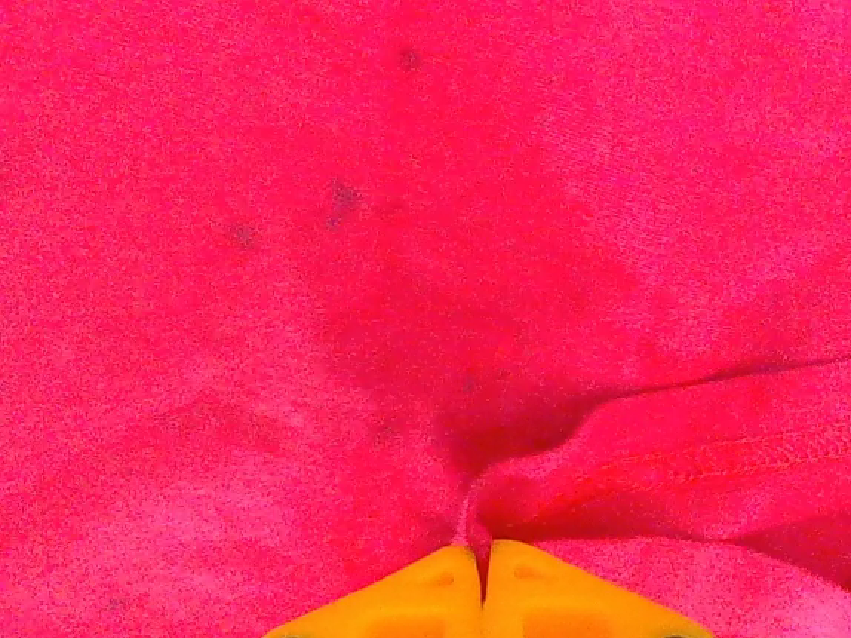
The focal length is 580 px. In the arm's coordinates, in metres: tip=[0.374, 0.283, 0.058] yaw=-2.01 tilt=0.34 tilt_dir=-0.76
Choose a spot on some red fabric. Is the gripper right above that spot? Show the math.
Red fabric: pixel (377, 281)
Where the gripper would land: (468, 516)
Offset right in the picture: about -0.017 m
Offset up in the picture: about 0.047 m
Picture right, in the arm's axes = (cos(yaw), sin(yaw)) = (cos(-2.01), sin(-2.01)) = (-0.425, -0.905)
Picture up, in the arm's axes = (-sin(yaw), cos(yaw)) = (0.905, -0.425)
Move = offset right * picture right + offset up * picture up = -0.017 * (-0.425, -0.905) + 0.047 * (0.905, -0.425) = (0.050, -0.005) m
Goal = tip + move = (0.374, 0.283) + (0.050, -0.005) = (0.424, 0.278) m
Distance to move = sqrt(0.050^2 + (-0.005)^2) = 0.050 m
Lined up (within 0.02 m)? 0.050 >= 0.02, so no
